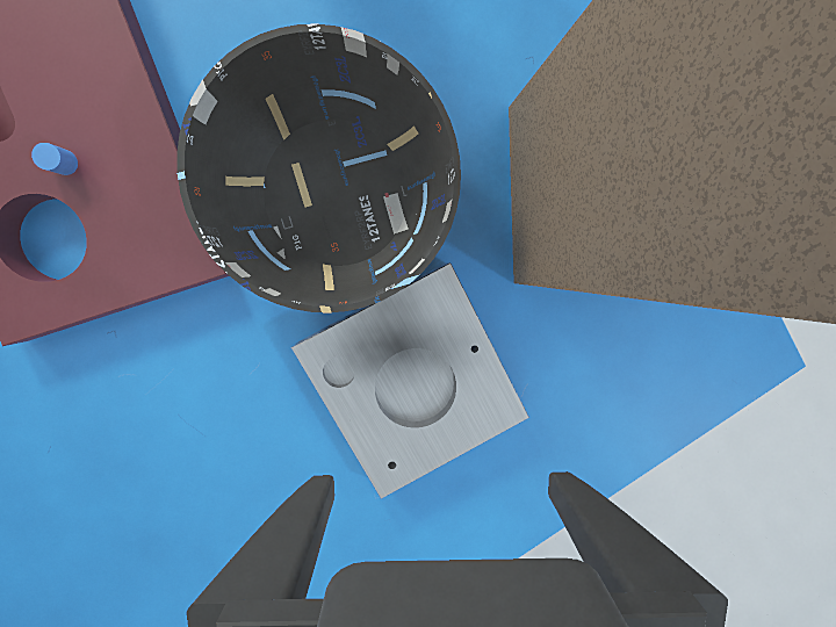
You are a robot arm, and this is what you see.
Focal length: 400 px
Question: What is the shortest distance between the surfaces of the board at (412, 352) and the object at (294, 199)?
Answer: 0.8cm

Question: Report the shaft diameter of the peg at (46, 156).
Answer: 1.3cm

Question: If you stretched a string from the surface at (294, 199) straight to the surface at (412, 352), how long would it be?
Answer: 11.1cm

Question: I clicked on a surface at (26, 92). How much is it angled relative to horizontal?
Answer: 0°

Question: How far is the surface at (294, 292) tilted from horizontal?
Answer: 77°

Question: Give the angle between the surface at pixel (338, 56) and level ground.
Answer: 80°

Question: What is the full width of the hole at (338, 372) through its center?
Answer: 1.8cm

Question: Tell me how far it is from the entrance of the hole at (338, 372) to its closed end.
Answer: 0.5cm

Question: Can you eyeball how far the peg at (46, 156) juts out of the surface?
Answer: 1.1cm

